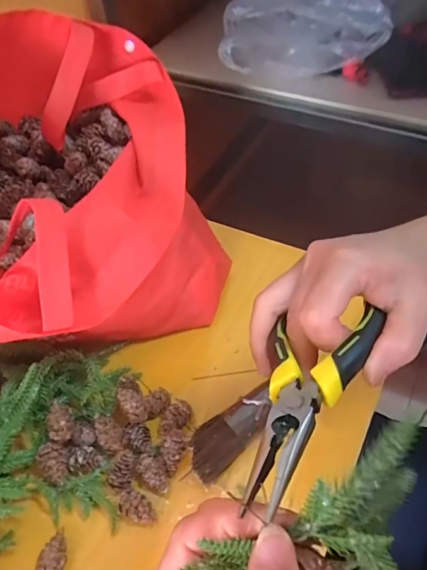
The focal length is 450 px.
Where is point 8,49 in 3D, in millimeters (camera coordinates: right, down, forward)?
(-215, -246, 492)

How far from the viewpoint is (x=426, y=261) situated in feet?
0.819

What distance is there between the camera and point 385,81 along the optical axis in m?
0.668

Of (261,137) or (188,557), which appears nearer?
(188,557)

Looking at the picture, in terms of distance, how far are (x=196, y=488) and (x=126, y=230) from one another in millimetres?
228

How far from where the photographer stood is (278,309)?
26.5 cm

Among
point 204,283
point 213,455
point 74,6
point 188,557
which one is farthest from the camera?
point 74,6

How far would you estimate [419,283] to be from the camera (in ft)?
0.785

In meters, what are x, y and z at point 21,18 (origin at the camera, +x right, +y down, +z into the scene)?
(-0.190, -0.264, 0.466)

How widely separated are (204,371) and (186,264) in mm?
110

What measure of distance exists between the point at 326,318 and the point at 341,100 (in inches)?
21.30

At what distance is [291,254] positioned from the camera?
556mm

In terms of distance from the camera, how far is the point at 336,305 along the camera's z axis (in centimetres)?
22.2

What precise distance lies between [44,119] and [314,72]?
40.6cm

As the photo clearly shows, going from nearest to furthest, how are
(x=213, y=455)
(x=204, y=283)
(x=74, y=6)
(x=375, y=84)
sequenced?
(x=213, y=455), (x=204, y=283), (x=375, y=84), (x=74, y=6)

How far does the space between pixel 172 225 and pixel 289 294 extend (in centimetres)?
16.8

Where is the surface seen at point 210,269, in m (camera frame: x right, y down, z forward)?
(-0.003, -0.016, 0.478)

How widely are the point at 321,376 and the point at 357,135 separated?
20.52 inches

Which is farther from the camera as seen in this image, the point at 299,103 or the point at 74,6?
the point at 74,6

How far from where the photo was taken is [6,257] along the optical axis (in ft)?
1.207

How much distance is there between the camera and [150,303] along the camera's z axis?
44.3cm

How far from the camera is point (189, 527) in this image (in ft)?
0.548

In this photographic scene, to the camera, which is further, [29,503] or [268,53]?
[268,53]
